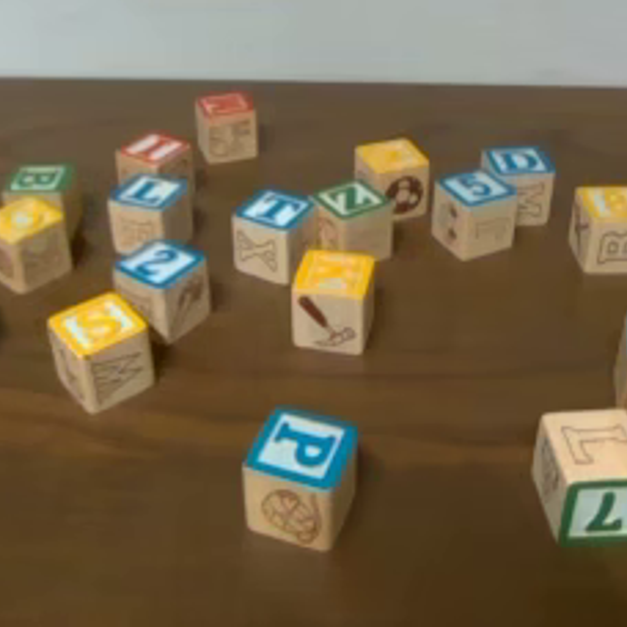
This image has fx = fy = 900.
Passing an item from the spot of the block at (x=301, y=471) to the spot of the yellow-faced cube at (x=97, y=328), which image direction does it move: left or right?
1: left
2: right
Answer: 1
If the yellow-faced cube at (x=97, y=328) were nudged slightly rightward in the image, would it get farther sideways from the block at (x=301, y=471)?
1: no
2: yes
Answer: 1
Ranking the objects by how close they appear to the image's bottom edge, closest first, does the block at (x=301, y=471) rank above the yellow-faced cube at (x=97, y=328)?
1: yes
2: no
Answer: 1
